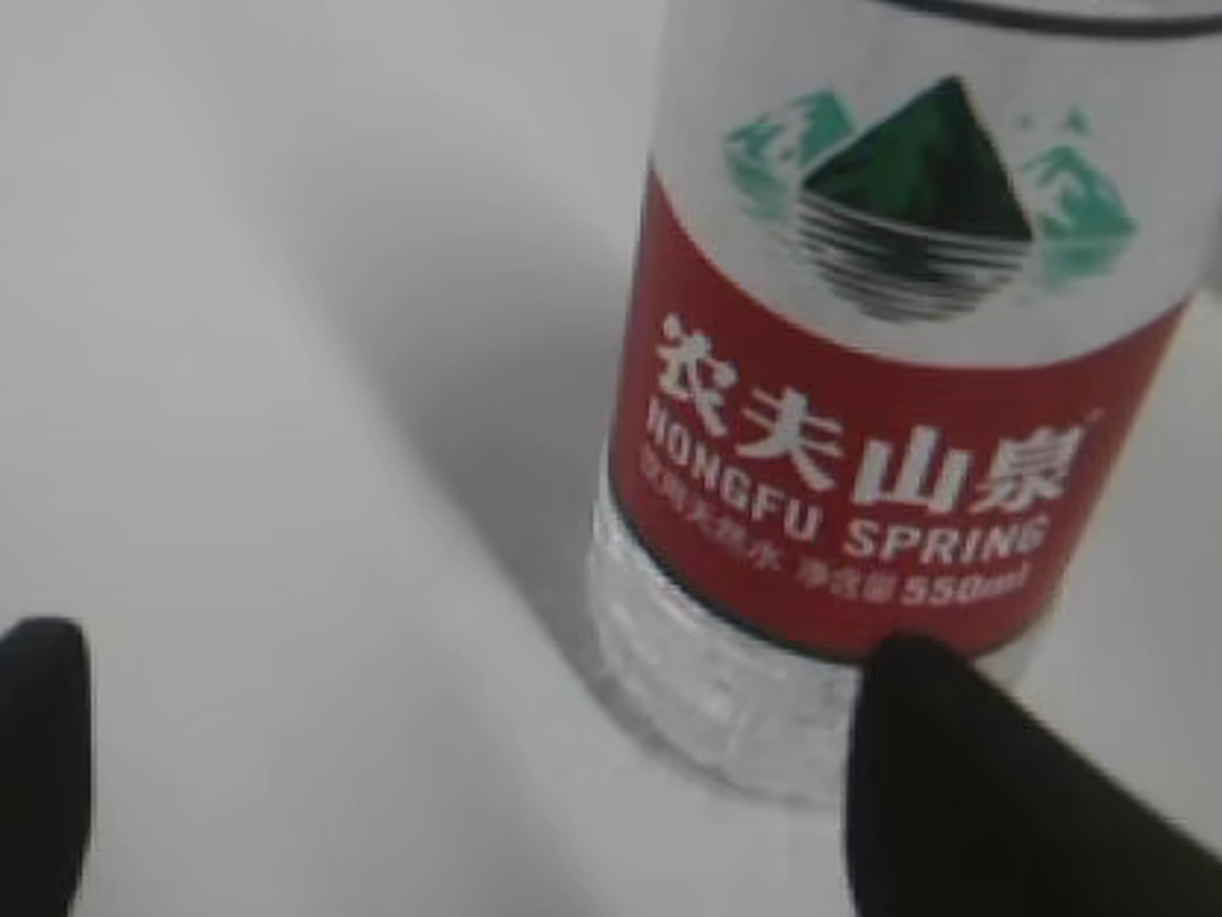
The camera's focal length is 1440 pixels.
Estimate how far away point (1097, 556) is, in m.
0.23
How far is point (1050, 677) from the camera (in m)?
0.21
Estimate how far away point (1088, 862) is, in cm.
8.5
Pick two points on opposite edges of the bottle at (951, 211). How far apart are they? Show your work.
Physical span ≈ 5.5 cm
Edge pixels: (650, 171), (1209, 247)
Span in pixels = √((1209 - 650)² + (247 - 171)²) = 564 px
